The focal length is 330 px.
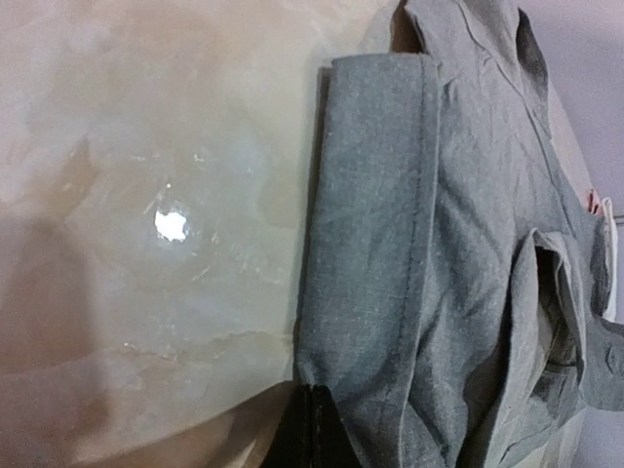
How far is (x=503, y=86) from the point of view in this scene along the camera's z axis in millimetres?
225

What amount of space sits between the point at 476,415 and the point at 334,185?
4.62 inches

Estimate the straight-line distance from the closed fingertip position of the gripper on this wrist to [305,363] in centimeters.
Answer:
1.3

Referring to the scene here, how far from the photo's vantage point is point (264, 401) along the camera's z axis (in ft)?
0.294

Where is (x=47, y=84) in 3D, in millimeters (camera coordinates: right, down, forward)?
(-69, -38, 63)

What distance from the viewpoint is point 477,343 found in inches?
4.52

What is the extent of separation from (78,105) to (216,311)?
67 millimetres

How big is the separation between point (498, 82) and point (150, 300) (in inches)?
10.81

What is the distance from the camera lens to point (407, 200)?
102 millimetres

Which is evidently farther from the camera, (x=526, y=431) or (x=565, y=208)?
(x=565, y=208)

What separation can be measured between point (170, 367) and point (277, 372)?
3.3cm

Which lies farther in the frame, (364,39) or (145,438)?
(364,39)

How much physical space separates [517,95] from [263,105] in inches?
10.33

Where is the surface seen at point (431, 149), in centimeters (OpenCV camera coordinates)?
(4.1, -2.7, 10.6)

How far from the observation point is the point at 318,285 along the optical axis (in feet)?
0.320

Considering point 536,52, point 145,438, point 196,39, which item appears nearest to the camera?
point 145,438

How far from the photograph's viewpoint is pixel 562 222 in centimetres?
31.6

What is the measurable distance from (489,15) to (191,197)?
0.268m

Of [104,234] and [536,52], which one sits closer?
[104,234]

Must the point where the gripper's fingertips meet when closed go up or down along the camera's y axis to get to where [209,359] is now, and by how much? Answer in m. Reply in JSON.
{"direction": "up", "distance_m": 0.017}

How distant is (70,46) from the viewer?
0.066m

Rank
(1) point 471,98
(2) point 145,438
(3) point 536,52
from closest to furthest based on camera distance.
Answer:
(2) point 145,438 → (1) point 471,98 → (3) point 536,52

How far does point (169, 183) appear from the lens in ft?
0.268

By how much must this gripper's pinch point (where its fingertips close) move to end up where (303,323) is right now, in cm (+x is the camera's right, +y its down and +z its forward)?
(-0.2, -2.4, 0.5)

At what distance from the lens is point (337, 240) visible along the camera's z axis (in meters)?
0.100

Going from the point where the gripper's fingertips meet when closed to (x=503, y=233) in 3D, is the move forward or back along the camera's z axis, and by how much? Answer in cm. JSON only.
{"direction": "forward", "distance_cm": 3.7}

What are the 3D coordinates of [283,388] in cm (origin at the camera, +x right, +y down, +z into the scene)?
(-0.8, 4.9, 9.4)
